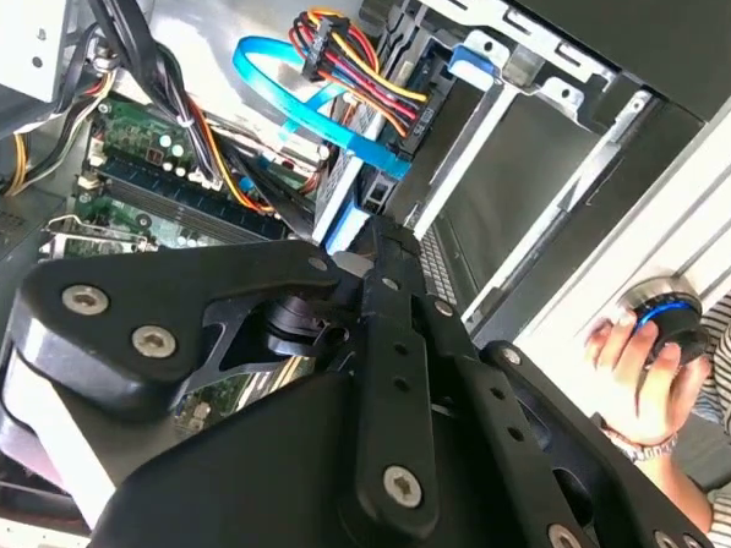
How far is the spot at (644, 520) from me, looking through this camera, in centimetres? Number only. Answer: 8.3
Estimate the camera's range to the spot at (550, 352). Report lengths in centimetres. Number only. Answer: 47.7
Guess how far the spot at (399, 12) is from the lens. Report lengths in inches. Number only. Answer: 10.3
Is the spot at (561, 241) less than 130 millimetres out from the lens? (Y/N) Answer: N
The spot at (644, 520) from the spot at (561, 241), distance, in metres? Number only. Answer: 0.136
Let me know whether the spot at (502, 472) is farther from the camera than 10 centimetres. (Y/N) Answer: N
